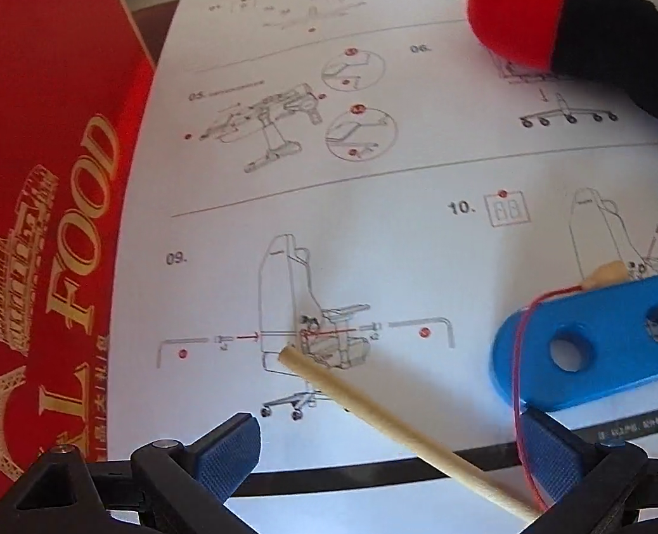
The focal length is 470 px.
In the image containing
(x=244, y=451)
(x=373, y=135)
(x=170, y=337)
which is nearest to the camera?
(x=244, y=451)

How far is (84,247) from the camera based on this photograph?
8.56 inches

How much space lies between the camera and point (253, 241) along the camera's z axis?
0.702 ft

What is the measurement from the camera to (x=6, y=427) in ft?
0.470

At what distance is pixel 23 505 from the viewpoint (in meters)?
0.067

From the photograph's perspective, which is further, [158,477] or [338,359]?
[338,359]

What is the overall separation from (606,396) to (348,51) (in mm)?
223

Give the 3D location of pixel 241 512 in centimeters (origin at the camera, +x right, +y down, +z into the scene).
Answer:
(-3.7, 9.4, 16.5)

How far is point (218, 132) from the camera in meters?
0.249

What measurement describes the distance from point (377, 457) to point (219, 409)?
0.220ft

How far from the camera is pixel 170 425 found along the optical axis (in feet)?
0.605

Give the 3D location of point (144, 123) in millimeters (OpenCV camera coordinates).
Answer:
(-114, -88, 266)

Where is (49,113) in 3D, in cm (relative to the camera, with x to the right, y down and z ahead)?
(-13.3, -7.4, 18.8)

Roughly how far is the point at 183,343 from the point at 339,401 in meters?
0.075

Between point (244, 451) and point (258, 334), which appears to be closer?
point (244, 451)

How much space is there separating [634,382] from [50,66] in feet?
0.916

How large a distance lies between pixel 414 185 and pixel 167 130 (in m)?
0.148

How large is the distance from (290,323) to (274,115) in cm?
11.7

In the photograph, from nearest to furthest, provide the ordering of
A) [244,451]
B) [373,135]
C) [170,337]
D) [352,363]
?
[244,451] → [352,363] → [170,337] → [373,135]

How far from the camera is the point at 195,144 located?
0.814 feet

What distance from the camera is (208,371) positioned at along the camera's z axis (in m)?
0.193

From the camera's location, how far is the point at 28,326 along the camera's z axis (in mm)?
168

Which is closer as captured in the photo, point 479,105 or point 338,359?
point 338,359
